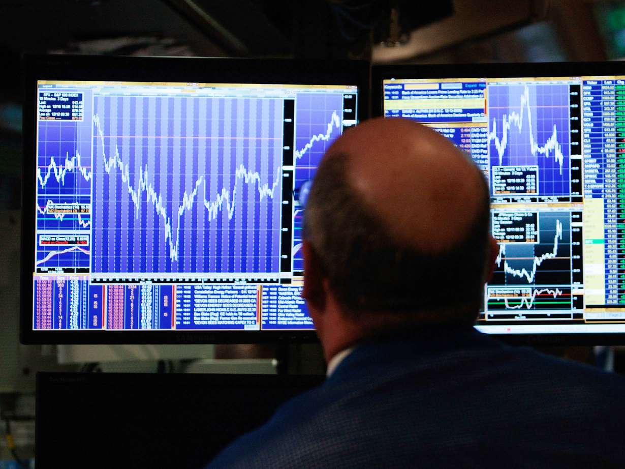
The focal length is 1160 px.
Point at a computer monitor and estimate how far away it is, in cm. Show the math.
Pixel: (173, 193)
Endpoints: (24, 291), (365, 68)
Apparent size = √((365 − 24)² + (291 − 68)²) = 407 px
True size ≈ 50.0 cm
Depth = focal length × true size / apparent size = 1160 × 50.0 / 407 = 142.5 cm
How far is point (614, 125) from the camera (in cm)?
144.1
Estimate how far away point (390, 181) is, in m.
0.986
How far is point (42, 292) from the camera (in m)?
1.415
